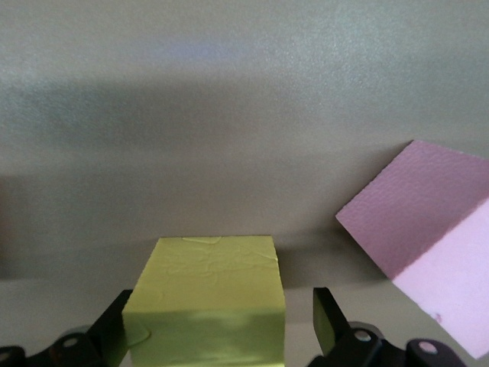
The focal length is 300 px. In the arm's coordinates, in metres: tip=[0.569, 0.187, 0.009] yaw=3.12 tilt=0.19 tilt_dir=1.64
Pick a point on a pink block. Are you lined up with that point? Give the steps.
Pink block: pixel (418, 219)
Where the gripper would land: (227, 277)
Gap right in the image ≈ 0.080 m
Gap up in the image ≈ 0.056 m
Image right, in the arm's axes = (cos(yaw), sin(yaw)) = (cos(3.12), sin(3.12)) = (-1.000, 0.022)
Image up, in the arm's axes = (-sin(yaw), cos(yaw)) = (-0.022, -1.000)
Move = gap right × image right + gap up × image up = 0.080 × (-1.000, 0.022) + 0.056 × (-0.022, -1.000) = (-0.081, -0.054) m
Target = tip + move = (0.569, 0.187) + (-0.081, -0.054) = (0.488, 0.133) m
Length of the move = √((-0.081)² + (-0.054)²) = 0.097 m
Lined up (within 0.02 m)? 0.097 ≥ 0.02, so no
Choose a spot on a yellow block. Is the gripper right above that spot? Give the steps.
Yellow block: pixel (206, 305)
Where the gripper would land: (227, 277)
Gap right in the image ≈ -0.006 m
Gap up in the image ≈ 0.028 m (as if seen from straight overhead; perspective puts the point's pixel below the landing spot)
Image right, in the arm's axes = (cos(yaw), sin(yaw)) = (cos(3.12), sin(3.12)) = (-1.000, 0.022)
Image up, in the arm's axes = (-sin(yaw), cos(yaw)) = (-0.022, -1.000)
Move = gap right × image right + gap up × image up = -0.006 × (-1.000, 0.022) + 0.028 × (-0.022, -1.000) = (0.005, -0.028) m
Target = tip + move = (0.569, 0.187) + (0.005, -0.028) = (0.574, 0.159) m
Length of the move = √(0.005² + (-0.028)²) = 0.028 m
Lined up (within 0.02 m)? 0.028 ≥ 0.02, so no
